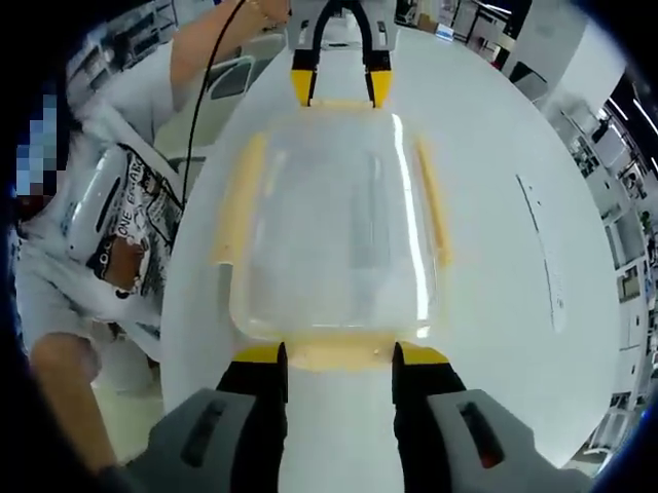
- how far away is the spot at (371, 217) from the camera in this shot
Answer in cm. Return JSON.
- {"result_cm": 20.3}
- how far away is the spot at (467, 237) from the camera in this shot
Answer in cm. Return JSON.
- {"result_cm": 24.8}
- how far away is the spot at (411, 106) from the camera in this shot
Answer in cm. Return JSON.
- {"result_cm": 35.1}
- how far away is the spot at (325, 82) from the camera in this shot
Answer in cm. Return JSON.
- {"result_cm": 36.8}
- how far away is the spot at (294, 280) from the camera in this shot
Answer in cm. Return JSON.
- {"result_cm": 18.6}
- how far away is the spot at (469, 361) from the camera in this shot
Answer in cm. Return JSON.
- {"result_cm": 19.2}
